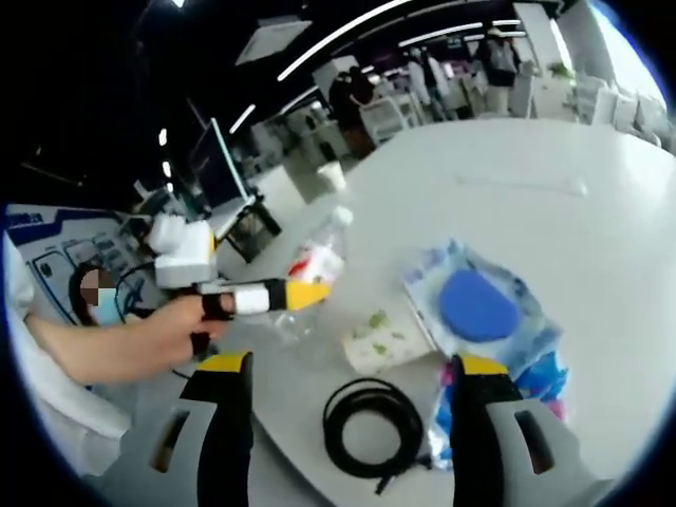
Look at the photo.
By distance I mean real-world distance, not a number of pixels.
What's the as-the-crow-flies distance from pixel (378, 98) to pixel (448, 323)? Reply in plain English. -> ~3195mm
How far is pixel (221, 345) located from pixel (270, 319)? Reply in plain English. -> About 282mm, straight-line.
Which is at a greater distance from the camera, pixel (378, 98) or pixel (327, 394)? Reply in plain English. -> Pixel (378, 98) sits farther back.
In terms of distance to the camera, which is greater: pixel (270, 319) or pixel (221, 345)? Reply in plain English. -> That would be pixel (221, 345).
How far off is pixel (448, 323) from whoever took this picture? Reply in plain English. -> I'd say 223mm.
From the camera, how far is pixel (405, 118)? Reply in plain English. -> It's about 2259mm away.
